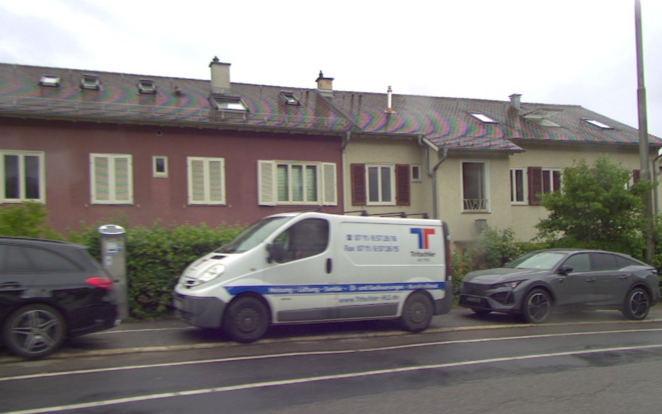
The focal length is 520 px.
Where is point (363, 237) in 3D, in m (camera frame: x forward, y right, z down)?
(8.47, 0.52, 0.48)

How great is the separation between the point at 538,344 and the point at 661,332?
10.1 feet

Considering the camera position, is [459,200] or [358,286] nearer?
[358,286]

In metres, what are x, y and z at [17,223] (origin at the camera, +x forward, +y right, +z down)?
(9.56, -5.92, 0.30)

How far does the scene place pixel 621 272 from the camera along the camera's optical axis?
11313 mm

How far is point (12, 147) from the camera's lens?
14669mm

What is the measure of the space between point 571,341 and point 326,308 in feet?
13.1

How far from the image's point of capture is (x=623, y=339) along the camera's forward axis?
8.64 meters

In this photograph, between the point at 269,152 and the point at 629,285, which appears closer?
the point at 629,285

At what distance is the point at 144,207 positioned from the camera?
15.9 meters

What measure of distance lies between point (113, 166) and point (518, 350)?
506 inches

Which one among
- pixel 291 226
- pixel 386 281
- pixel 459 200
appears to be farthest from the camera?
pixel 459 200

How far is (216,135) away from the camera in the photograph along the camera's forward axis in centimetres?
1698

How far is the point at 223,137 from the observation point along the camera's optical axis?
673 inches

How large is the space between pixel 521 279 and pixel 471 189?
36.9 ft

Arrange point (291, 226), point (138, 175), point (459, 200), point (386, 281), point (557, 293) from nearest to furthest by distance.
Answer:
1. point (291, 226)
2. point (386, 281)
3. point (557, 293)
4. point (138, 175)
5. point (459, 200)

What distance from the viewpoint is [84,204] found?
1525cm

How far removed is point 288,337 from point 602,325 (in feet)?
21.1

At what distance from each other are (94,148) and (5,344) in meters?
10.2

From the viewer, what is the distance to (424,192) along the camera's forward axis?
19.1 m

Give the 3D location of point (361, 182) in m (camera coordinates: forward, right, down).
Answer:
(18.71, 1.06, -0.83)

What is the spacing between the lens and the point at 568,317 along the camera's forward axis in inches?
418

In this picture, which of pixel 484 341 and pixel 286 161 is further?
pixel 286 161
